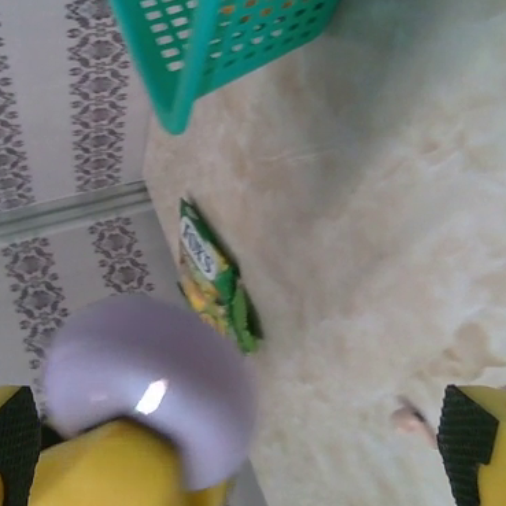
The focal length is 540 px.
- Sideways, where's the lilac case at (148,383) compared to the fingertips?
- Left: 0.018 meters.
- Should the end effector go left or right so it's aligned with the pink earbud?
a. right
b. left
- a.
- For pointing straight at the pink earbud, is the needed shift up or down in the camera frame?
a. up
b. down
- b.
